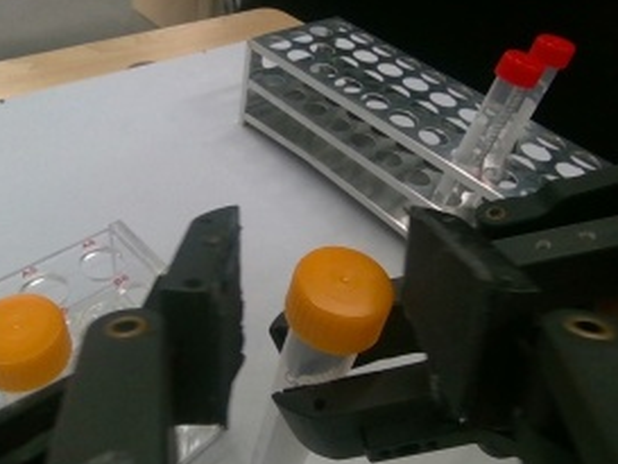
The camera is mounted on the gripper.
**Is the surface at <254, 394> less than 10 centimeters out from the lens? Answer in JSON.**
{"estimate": false}

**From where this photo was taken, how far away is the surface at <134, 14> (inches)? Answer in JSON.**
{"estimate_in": 84.6}

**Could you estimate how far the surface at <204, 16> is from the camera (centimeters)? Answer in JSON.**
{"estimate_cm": 179.7}

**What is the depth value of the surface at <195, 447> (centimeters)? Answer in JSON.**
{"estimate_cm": 21.3}

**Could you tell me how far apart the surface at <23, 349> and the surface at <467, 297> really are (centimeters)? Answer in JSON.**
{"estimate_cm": 9.3}

